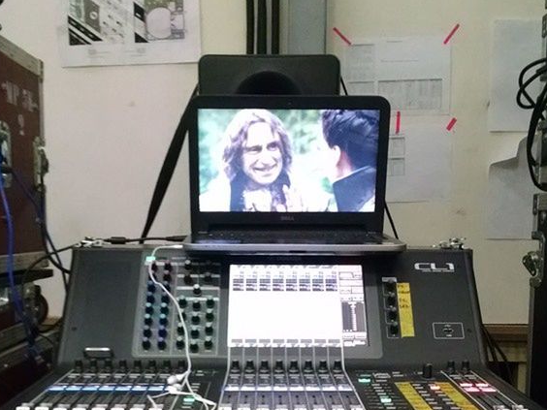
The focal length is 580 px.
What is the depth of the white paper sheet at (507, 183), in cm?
154.6
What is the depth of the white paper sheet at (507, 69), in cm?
151.8
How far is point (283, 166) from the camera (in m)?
1.017
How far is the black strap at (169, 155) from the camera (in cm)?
137.9
